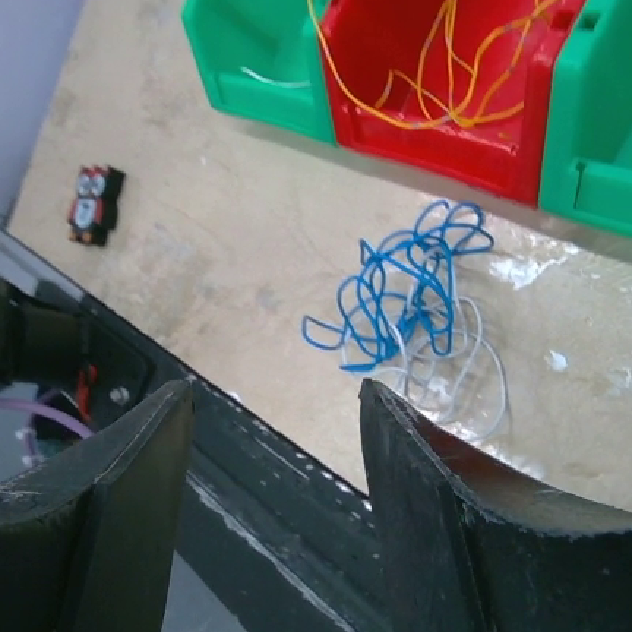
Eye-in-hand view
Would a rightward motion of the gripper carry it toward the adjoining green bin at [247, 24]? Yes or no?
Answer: No
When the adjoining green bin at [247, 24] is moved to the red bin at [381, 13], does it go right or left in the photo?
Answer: Right
